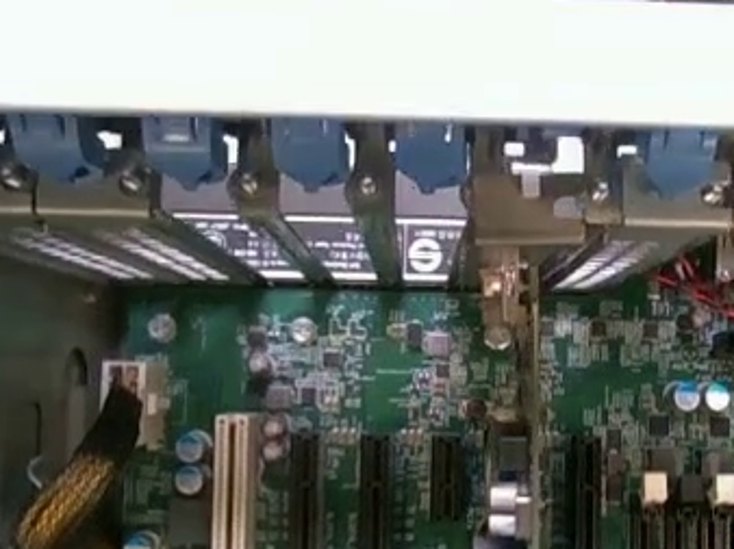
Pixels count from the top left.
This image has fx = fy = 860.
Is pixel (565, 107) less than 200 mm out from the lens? Yes.
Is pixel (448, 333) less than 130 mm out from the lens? No.
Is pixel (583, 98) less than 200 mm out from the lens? Yes.
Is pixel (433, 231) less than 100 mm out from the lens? No.
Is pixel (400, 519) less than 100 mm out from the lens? No.
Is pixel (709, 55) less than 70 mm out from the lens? No.
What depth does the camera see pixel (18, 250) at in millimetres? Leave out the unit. 190
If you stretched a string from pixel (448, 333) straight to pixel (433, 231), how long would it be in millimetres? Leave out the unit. 93
